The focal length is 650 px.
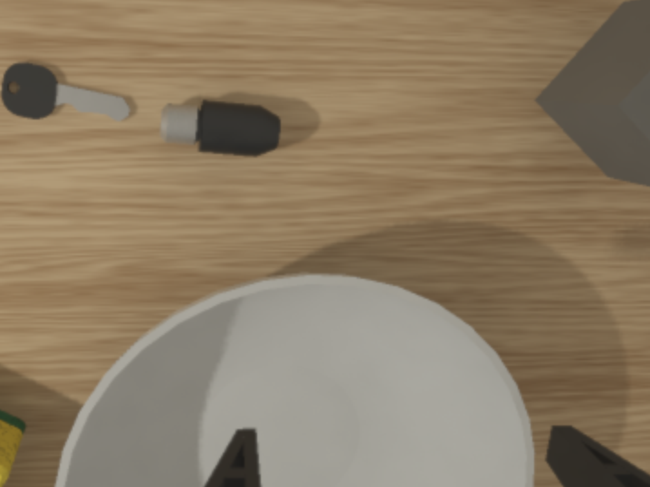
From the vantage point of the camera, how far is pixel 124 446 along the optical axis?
0.787 feet

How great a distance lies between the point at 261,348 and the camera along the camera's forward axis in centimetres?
25.7

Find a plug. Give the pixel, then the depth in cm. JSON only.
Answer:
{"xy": [221, 127], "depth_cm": 21.8}

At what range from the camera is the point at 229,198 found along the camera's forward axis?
0.24m

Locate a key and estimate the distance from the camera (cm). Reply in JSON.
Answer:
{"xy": [49, 95], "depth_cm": 21.5}

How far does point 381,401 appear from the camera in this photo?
0.906 ft

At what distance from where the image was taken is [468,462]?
0.885 feet

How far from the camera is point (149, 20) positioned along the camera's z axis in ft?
0.72

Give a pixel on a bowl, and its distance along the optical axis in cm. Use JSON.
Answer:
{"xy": [343, 466], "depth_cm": 28.1}
